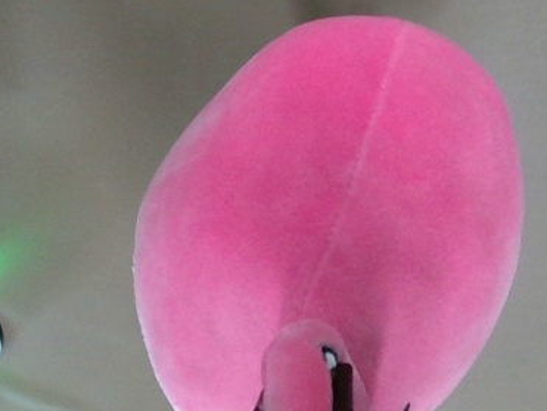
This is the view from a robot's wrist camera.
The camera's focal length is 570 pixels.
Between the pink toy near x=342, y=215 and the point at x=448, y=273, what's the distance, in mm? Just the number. 38
